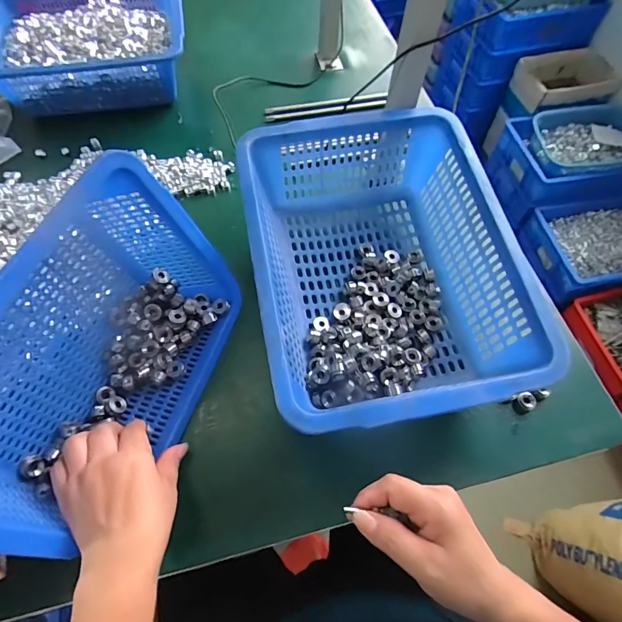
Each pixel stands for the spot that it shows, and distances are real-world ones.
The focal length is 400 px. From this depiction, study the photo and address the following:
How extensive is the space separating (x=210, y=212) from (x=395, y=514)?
492mm

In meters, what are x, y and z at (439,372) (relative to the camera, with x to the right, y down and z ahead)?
(0.150, 0.072, 0.466)

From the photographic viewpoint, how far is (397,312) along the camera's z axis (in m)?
0.496

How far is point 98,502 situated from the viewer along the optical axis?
31.8cm

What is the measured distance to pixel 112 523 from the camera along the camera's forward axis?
0.311m

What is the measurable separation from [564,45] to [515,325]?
1.890 metres

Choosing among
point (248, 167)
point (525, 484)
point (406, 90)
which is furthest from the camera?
point (525, 484)

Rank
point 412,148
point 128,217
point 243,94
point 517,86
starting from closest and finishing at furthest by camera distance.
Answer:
point 128,217 → point 412,148 → point 243,94 → point 517,86

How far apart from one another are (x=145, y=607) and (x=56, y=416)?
0.206m

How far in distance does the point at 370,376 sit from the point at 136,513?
0.246m

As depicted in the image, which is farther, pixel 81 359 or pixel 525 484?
pixel 525 484

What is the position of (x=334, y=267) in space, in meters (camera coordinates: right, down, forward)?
(0.032, -0.059, 0.539)

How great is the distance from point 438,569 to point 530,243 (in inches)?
58.96

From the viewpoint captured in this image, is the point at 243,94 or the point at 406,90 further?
the point at 243,94

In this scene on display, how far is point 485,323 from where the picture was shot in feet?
1.477

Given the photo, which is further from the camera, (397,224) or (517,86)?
(517,86)

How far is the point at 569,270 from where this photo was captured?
4.235ft

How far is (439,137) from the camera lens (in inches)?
20.12

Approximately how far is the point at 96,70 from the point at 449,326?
64.2 centimetres

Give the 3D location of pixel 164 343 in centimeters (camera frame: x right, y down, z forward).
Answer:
(-16.8, 3.8, 46.0)

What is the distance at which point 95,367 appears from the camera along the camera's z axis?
17.39 inches

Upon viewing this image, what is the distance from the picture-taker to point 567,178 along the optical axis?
1476mm

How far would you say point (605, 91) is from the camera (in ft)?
5.040
